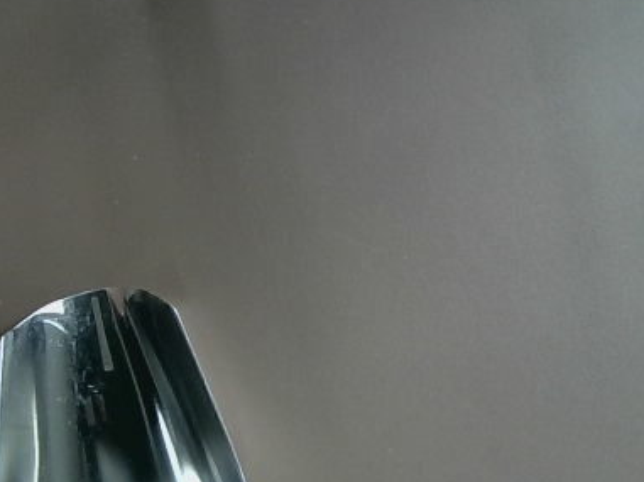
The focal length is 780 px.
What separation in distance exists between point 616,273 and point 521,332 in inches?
1.83

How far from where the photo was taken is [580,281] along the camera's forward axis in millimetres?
333

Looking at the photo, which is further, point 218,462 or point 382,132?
point 382,132

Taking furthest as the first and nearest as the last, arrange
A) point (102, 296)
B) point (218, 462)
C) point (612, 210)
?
point (612, 210)
point (102, 296)
point (218, 462)

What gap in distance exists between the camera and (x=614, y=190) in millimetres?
336

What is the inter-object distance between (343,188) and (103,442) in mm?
140

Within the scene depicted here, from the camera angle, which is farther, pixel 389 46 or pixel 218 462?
pixel 389 46

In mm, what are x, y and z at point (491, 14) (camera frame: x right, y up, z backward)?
(69, 93, -335)

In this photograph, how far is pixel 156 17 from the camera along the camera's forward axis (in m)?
0.323

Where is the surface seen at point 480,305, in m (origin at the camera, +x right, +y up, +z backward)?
(0.066, -0.027, -0.329)

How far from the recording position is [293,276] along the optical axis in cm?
32.3

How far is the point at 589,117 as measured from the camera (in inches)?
13.25

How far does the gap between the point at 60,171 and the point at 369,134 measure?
12.8 centimetres

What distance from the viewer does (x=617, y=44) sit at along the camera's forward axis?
0.339 meters

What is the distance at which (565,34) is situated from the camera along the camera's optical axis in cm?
33.7

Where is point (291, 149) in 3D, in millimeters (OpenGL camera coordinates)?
(-13, 37, -325)

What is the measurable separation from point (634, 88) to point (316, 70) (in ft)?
0.434

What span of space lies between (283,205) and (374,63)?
0.069 m

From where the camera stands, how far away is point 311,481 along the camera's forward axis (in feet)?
1.049

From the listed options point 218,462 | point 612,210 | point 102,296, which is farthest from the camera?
point 612,210

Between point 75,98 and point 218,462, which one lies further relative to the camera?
point 75,98

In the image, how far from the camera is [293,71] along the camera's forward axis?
12.87 inches
